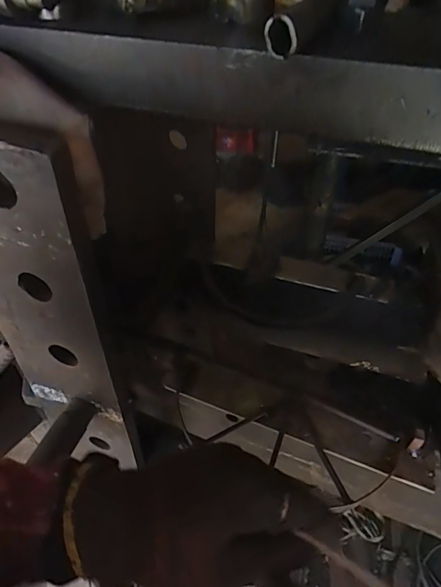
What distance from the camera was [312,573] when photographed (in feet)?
2.668

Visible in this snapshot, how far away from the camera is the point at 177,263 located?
63.4 centimetres

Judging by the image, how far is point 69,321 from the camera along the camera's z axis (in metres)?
0.376

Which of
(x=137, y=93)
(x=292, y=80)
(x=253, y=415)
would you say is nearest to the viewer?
(x=292, y=80)

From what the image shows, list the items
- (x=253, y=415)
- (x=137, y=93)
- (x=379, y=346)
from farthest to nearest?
(x=379, y=346)
(x=253, y=415)
(x=137, y=93)

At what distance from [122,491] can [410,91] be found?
0.296m

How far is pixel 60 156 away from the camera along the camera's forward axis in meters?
0.259

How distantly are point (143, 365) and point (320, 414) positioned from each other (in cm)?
26.2

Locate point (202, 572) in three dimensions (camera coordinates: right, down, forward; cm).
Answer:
(-1.0, 16.2, 24.1)

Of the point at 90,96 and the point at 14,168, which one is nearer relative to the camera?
the point at 14,168

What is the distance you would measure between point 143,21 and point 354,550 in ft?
3.075

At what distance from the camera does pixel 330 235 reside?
2.030 metres

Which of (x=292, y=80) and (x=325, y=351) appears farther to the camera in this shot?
(x=325, y=351)

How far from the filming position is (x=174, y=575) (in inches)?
9.56

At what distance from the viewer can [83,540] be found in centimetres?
23.8

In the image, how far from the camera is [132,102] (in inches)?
11.65

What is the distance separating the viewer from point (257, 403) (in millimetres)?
437

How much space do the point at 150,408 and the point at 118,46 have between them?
18.13 inches

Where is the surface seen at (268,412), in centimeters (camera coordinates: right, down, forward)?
(4.9, 12.1, 42.2)

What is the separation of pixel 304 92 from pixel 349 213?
71.51 inches

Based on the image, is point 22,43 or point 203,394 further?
point 203,394

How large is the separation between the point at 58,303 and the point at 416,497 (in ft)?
1.489

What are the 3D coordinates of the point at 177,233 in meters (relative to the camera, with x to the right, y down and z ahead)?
(-0.062, -0.087, 0.604)
